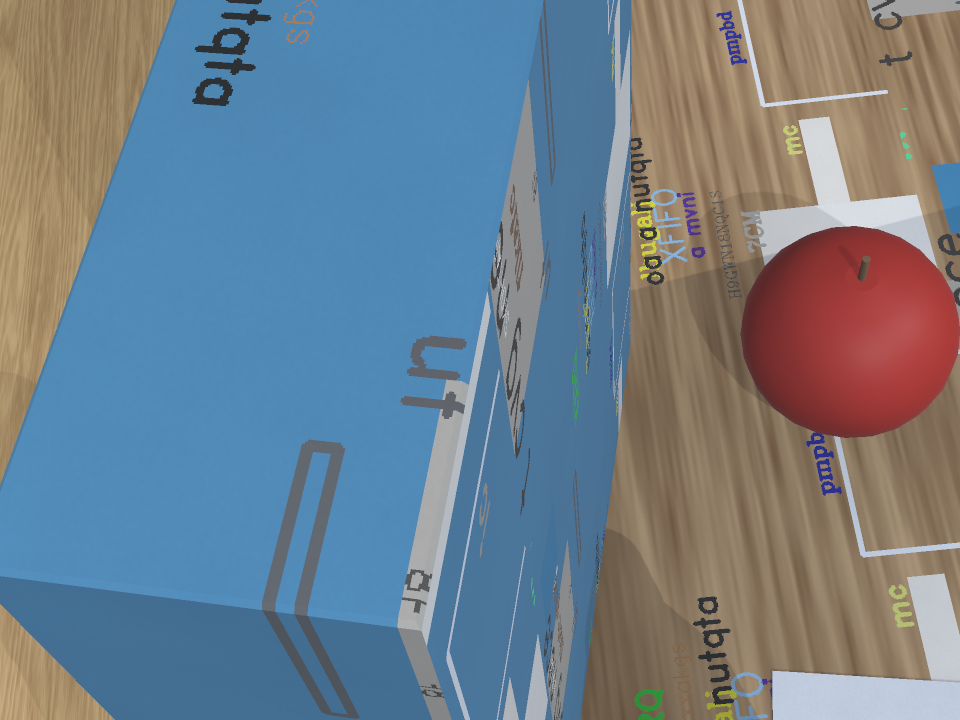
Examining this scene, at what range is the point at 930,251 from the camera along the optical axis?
53.3 centimetres

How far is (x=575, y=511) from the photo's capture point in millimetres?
361

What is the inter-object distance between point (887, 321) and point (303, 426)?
30.5 cm

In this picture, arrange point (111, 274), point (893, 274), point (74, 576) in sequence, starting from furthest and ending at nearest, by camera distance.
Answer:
point (893, 274), point (111, 274), point (74, 576)

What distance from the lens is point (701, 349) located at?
520mm

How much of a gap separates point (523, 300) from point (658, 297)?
31.1 centimetres

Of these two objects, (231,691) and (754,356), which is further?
(754,356)

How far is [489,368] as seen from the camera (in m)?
0.199

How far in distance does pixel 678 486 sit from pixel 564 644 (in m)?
0.137

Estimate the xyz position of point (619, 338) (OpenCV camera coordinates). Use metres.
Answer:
(0.044, -0.007, 0.461)

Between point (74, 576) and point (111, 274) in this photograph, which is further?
point (111, 274)

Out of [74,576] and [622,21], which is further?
[622,21]

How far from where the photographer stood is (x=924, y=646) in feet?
1.504

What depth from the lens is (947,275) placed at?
527 mm

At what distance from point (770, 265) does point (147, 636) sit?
0.327 m

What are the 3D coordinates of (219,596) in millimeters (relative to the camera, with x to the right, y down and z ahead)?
(-30, 28, 171)

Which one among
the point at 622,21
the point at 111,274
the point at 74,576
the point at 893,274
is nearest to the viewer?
the point at 74,576

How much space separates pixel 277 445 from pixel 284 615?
2.2 cm

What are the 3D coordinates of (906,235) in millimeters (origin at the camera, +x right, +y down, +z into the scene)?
(156, -45, 537)

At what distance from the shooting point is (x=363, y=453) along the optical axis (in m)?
0.179

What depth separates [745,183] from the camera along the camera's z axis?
1.821 feet

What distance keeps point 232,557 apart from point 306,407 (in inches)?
0.84

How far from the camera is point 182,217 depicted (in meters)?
0.200
